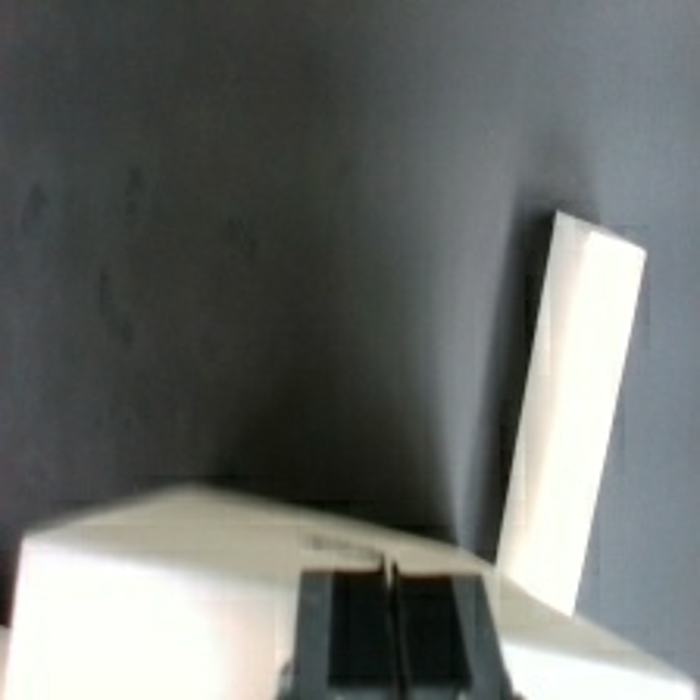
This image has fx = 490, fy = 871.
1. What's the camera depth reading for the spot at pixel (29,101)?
About 7.4 inches
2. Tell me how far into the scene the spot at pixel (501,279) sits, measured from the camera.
About 8.1 inches
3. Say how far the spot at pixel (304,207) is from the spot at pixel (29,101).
About 4.2 inches
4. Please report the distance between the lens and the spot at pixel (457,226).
About 7.9 inches
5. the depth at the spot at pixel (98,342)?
About 8.1 inches
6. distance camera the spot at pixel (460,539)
About 8.8 inches
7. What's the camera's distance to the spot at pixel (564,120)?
About 7.7 inches
